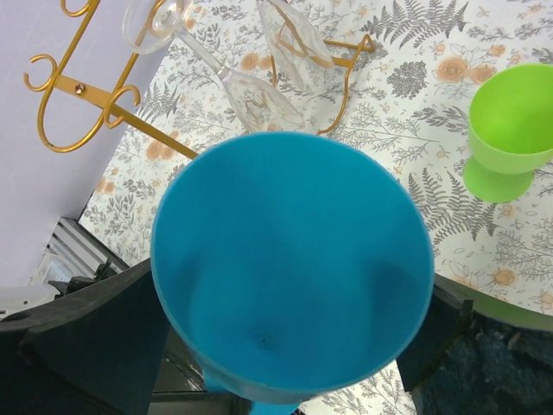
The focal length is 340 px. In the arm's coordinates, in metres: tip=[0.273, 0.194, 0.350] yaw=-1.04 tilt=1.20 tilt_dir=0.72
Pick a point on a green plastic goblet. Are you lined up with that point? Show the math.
Green plastic goblet: pixel (511, 107)
Where the gripper would land if lowered vertically: (280, 254)
Offset right in the picture ≈ 0.143 m
Offset up in the picture ≈ 0.163 m
Picture right, in the arm's axes = (cos(yaw), sin(yaw)) = (cos(-1.04), sin(-1.04)) = (0.506, -0.862)
Picture up, in the arm's axes = (-sin(yaw), cos(yaw)) = (0.862, 0.506)
Move = offset right · picture right + offset up · picture up = 0.143 · (0.506, -0.862) + 0.163 · (0.862, 0.506) = (0.213, -0.041) m
Target = tip + move = (0.273, 0.194) + (0.213, -0.041) = (0.486, 0.153) m
Length of the move = √(0.213² + (-0.041)²) = 0.217 m
Lined up (within 0.02 m)? 0.217 ≥ 0.02, so no
